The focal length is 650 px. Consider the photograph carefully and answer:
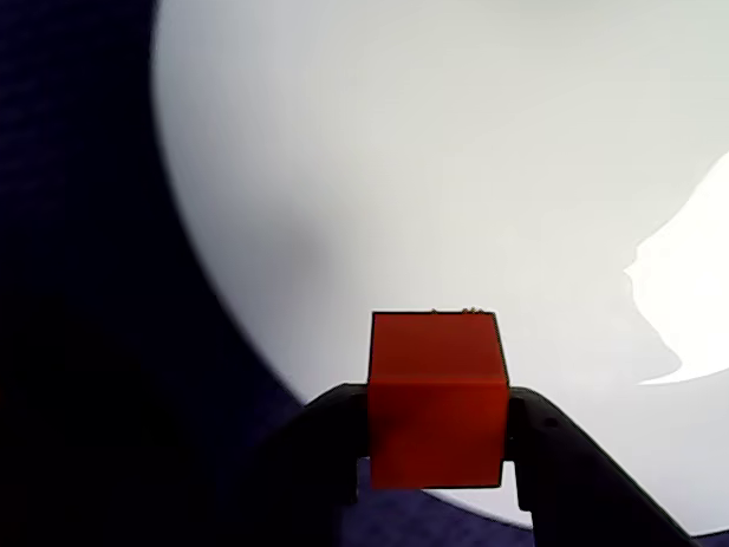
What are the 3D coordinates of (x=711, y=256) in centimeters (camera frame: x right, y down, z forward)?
(12.1, -0.6, 20.0)

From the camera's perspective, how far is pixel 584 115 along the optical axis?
0.202m

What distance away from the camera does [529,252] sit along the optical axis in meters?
0.209

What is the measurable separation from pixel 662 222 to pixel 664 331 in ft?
0.124

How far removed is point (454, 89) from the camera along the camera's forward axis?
0.679 ft

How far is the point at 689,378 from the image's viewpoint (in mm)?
203

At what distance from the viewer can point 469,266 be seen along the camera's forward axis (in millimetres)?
212

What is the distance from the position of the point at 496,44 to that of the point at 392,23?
0.118 ft

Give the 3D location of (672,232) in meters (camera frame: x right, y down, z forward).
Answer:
(0.105, -0.014, 0.201)

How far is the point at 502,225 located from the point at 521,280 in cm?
1.9

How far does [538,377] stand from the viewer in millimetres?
212

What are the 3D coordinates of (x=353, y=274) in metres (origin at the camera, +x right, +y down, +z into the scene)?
(-0.003, 0.000, 0.214)

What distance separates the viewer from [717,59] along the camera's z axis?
0.191 m

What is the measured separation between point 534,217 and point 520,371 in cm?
5.2

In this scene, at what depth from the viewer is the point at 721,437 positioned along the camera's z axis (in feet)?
0.663

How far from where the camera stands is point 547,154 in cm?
20.5

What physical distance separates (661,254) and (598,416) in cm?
6.0

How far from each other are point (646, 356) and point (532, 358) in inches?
1.62
